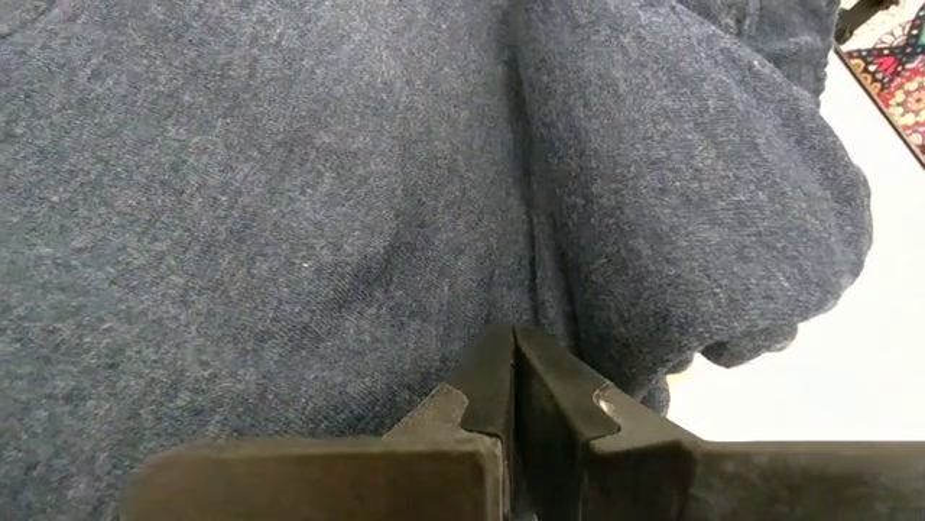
<question>Looking at the image, how far left or right of the fingertips is the dark blue-grey garment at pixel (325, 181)? Report lengths in cm. A rough figure will do. Tell me briefly.</question>
<answer>Best guess: 4 cm to the left.</answer>
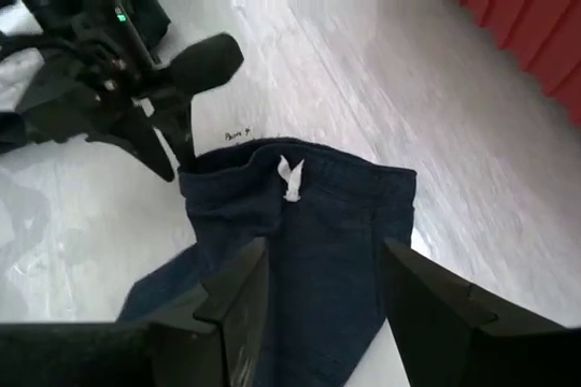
<question>Looking at the image, how far left or right of the fingertips is the dark blue garment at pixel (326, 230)? Report lengths in cm. A rough figure will do. Tell me briefly.</question>
<answer>Best guess: 2 cm to the right.</answer>
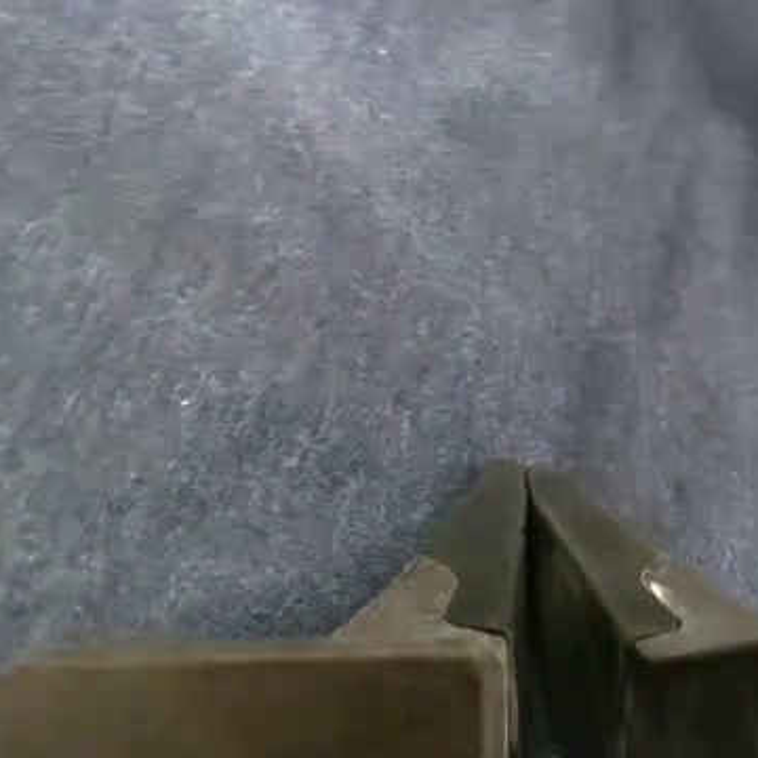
<question>Looking at the image, how far left or right of the fingertips is the dark blue-grey garment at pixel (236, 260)? Report lengths in cm. A rough figure will do. Tell me briefly.</question>
<answer>Best guess: 4 cm to the left.</answer>
